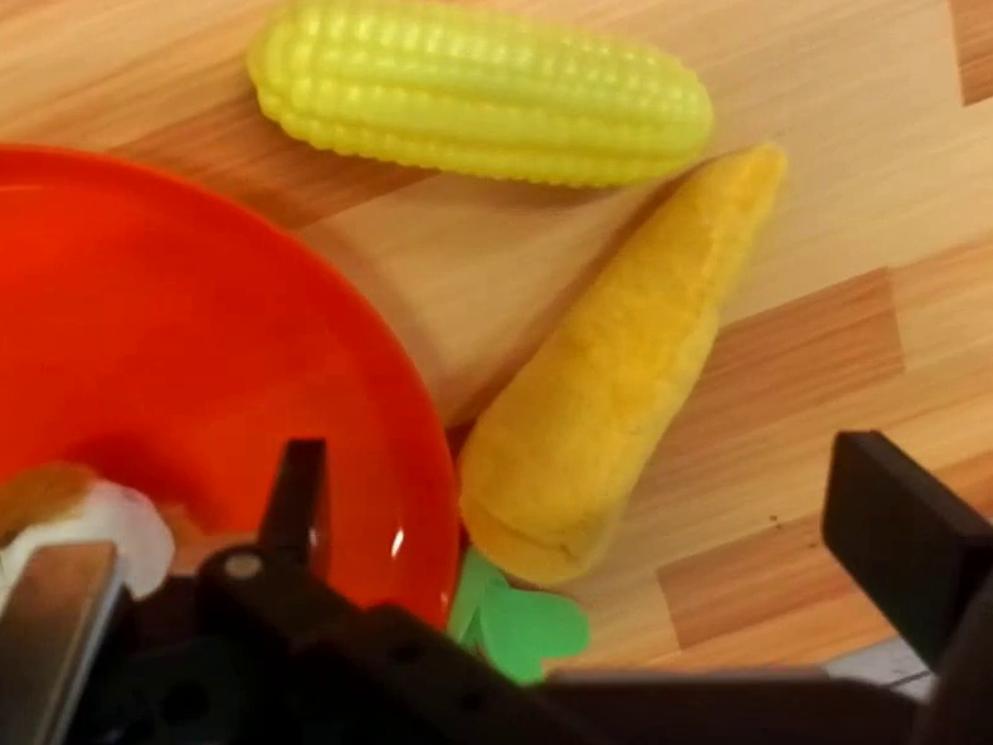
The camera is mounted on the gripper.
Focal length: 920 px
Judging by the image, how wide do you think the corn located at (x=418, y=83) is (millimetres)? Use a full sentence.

To grasp the corn located at (x=418, y=83), the gripper must open about 30 mm.

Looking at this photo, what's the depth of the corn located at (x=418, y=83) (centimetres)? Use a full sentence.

In this image, the depth of the corn located at (x=418, y=83) is roughly 16.8 cm.

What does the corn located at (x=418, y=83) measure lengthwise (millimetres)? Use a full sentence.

The object referred to as the corn located at (x=418, y=83) is roughly 90 mm long.

